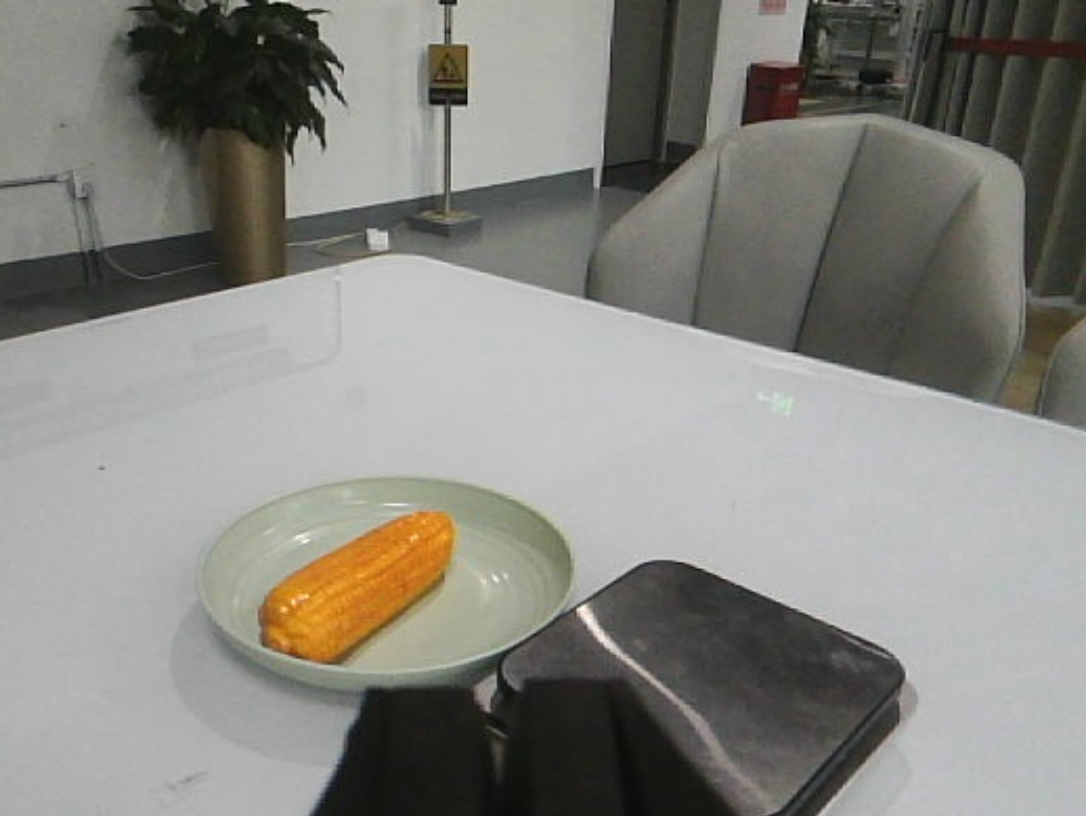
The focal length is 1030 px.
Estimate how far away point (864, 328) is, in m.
1.158
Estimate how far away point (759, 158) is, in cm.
121.9
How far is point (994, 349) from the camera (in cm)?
99.9
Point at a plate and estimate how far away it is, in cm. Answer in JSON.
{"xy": [506, 586], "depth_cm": 56.2}
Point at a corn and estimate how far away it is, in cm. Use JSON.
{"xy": [334, 603], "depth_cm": 48.6}
